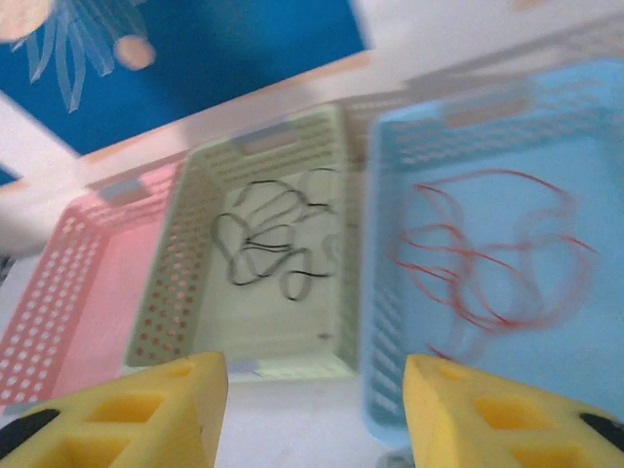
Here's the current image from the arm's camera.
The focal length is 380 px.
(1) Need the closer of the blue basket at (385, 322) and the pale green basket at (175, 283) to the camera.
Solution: Going with the blue basket.
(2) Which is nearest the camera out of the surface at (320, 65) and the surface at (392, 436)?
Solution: The nearer one is the surface at (392, 436).
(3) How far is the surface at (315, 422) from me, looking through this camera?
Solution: Close to 0.331 metres.
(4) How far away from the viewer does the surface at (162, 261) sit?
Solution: 0.411 metres.
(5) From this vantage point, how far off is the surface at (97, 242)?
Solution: Close to 0.585 metres.
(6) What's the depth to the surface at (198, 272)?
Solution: 0.459 metres from the camera.
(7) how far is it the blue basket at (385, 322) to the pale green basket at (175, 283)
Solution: It comes to 0.241 metres.
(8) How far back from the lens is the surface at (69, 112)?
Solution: Approximately 0.463 metres.
